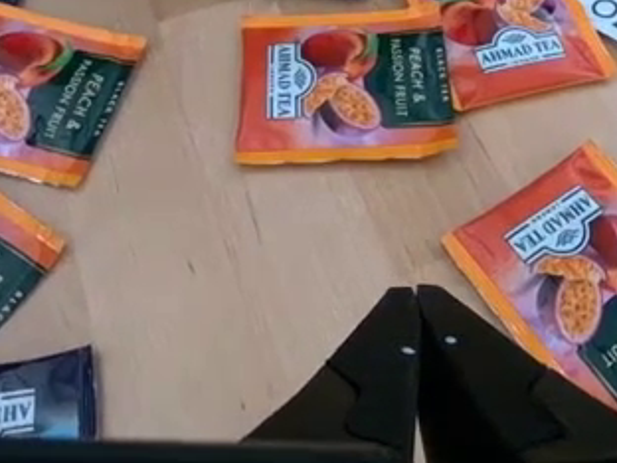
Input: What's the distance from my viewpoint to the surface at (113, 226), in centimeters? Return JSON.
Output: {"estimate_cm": 21.5}
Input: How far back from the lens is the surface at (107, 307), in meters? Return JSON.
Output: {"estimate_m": 0.204}
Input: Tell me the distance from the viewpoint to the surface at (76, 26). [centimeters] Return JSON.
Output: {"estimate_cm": 24.8}
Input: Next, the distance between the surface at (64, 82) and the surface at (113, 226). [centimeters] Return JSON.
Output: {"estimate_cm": 6.2}
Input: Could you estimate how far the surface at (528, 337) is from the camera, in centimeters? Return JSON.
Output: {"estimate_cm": 18.7}
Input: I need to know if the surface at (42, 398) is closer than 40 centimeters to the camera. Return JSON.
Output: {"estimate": true}
